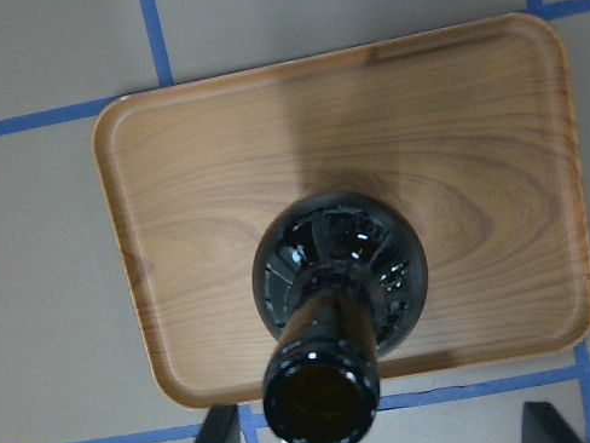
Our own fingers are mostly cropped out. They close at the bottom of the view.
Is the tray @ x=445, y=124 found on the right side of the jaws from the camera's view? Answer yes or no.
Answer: Yes.
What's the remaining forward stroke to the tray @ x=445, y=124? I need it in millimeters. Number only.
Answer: 214
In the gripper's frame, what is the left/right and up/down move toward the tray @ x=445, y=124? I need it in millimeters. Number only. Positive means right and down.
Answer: (59, -100)
